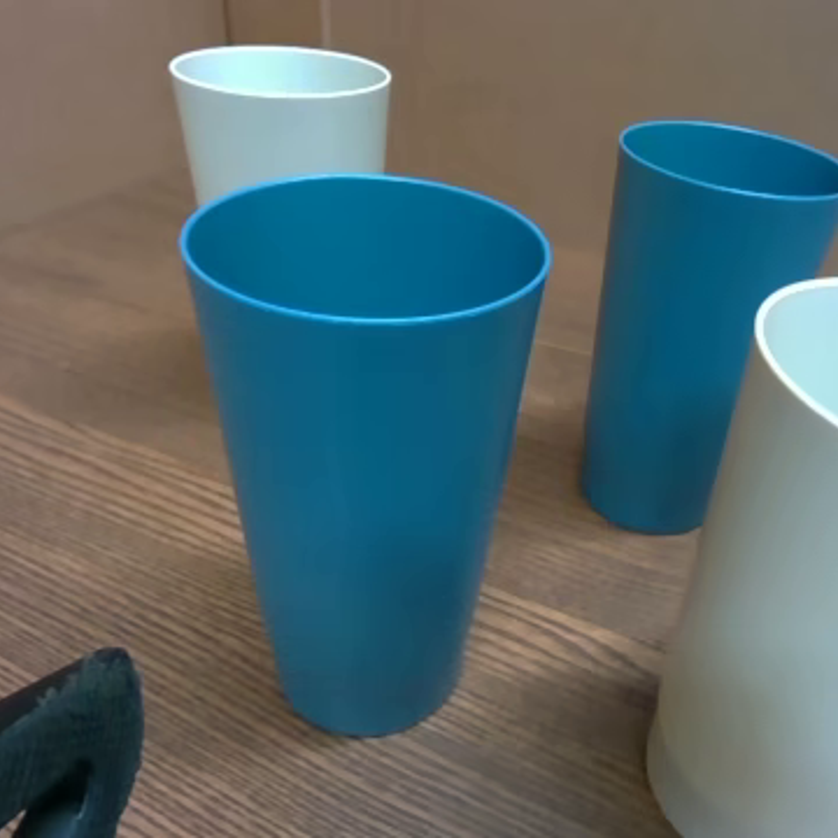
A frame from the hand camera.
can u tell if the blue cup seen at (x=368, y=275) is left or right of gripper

left

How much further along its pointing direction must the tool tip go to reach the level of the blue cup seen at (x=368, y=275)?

roughly 16.1 centimeters

